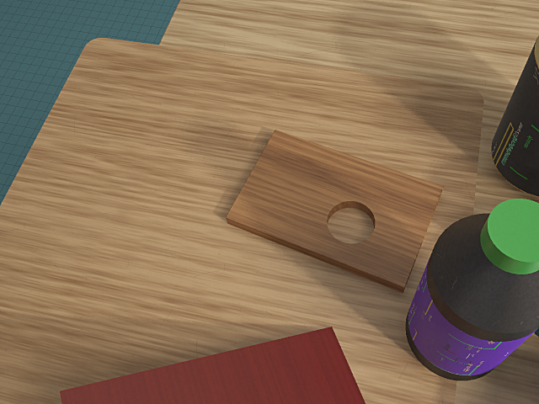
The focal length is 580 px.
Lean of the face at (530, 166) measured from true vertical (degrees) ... 0
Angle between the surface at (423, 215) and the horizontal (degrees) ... 0
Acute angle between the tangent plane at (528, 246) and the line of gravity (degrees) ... 90
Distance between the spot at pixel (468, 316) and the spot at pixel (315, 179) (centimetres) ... 17.8
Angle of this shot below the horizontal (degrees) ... 60
